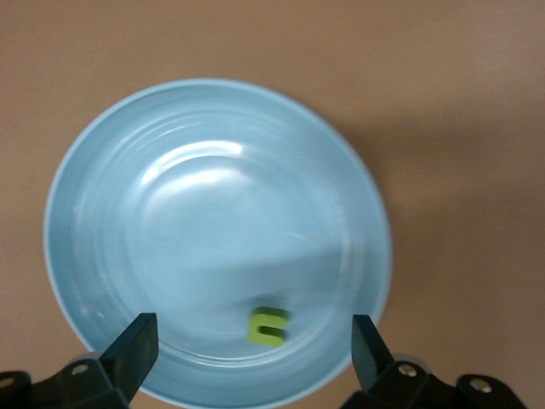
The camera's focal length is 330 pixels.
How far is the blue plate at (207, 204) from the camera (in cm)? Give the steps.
True span: about 19.7 cm
Edge pixels: (44, 243), (389, 243)
Apparent span = 389 - 44 = 345 px
Distance from the camera = focal length * true span / apparent span = 330 * 19.7 / 345 = 18.8 cm
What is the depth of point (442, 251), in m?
0.201
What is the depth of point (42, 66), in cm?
20.0
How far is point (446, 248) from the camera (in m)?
0.201
